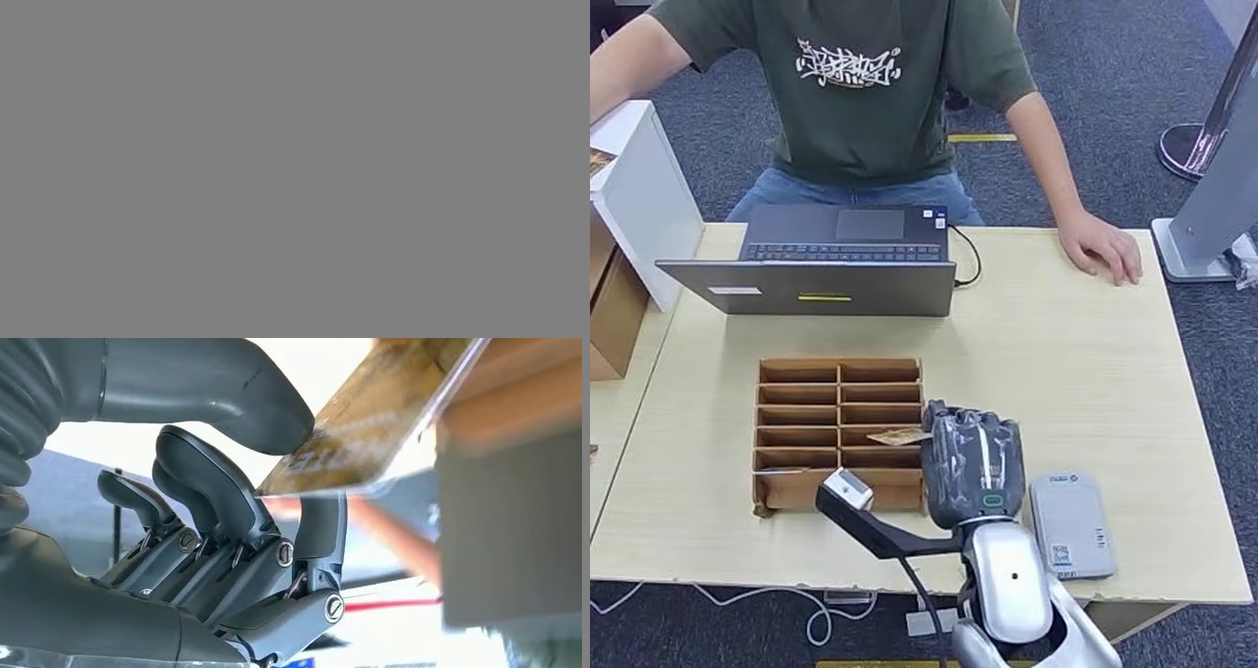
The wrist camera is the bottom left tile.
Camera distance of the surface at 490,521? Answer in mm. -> about 262 millimeters
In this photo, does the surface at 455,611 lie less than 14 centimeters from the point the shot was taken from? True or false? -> false
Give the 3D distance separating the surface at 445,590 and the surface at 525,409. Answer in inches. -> about 5.1 inches
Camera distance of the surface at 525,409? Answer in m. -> about 0.186 meters
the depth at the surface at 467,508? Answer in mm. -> about 279 millimeters
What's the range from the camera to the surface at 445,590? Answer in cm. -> about 26.7 centimeters
